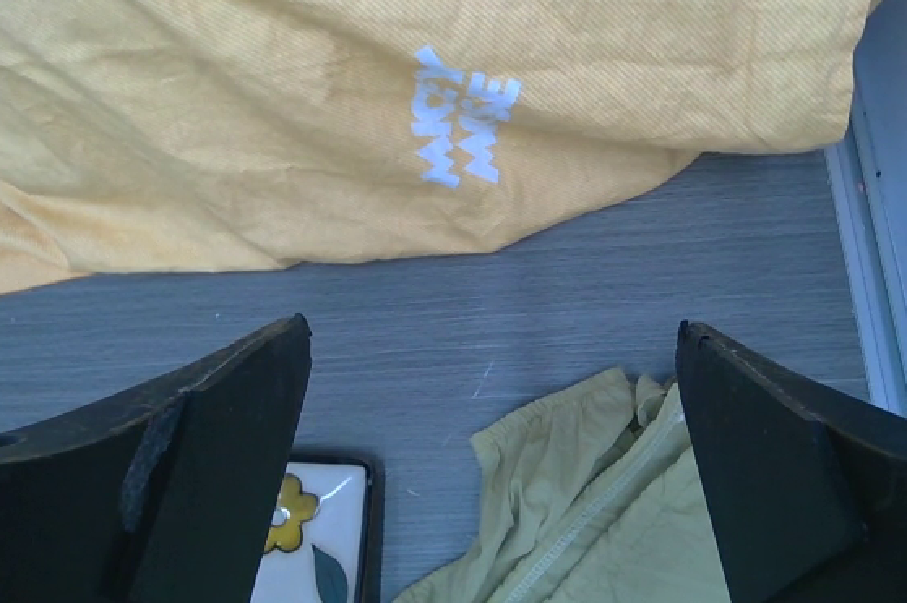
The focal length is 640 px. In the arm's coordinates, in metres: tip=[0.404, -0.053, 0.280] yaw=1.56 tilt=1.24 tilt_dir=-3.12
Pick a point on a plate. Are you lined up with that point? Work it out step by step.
Plate: at (313, 560)
Spot straight below the gripper: (531, 435)
Error right in the picture ~ -0.129 m
Error up in the picture ~ -0.069 m
Picture right, in the arm's axes = (cos(yaw), sin(yaw)) = (cos(1.56), sin(1.56)) = (0.011, 1.000)
Picture up, in the arm's axes = (-sin(yaw), cos(yaw)) = (-1.000, 0.011)
Move = error right * picture right + error up * picture up = -0.129 * (0.011, 1.000) + (-0.069) * (-1.000, 0.011) = (0.068, -0.130) m
Goal = tip + move = (0.404, -0.053) + (0.068, -0.130) = (0.472, -0.183) m
Distance to move = sqrt(0.068**2 + (-0.130)**2) = 0.147 m
Lined up (within 0.02 m)? 0.147 >= 0.02, so no
